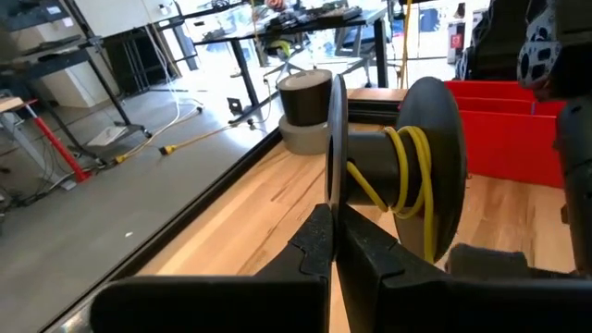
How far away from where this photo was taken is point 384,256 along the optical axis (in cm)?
6.6

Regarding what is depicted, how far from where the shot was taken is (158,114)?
3.454 meters

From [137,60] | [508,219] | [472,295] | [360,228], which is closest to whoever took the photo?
[472,295]

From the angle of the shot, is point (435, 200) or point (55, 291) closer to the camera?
point (435, 200)

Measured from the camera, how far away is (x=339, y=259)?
87 mm

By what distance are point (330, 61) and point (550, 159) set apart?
2746mm

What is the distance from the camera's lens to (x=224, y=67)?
3684mm

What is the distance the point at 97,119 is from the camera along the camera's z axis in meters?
3.384

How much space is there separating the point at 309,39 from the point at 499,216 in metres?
3.060

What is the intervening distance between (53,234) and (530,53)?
2.509 metres

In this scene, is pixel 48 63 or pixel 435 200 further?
pixel 48 63

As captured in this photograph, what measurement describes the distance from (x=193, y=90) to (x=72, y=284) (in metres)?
2.790

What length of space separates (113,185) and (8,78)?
3.691ft

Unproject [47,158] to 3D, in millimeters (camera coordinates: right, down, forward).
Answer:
(-2255, -97, 2655)

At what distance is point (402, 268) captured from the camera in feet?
0.198

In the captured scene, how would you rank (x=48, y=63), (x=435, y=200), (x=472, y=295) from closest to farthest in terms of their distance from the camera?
(x=472, y=295)
(x=435, y=200)
(x=48, y=63)

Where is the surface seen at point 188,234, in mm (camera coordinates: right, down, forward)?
(-170, 100, 459)

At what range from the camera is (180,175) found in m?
2.194

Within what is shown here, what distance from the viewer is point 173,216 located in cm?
47.2

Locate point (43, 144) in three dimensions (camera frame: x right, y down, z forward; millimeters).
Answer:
(-2294, -222, 2662)

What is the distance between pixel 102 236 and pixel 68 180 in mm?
1132

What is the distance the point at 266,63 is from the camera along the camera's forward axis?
3300mm

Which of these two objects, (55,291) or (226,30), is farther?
(226,30)
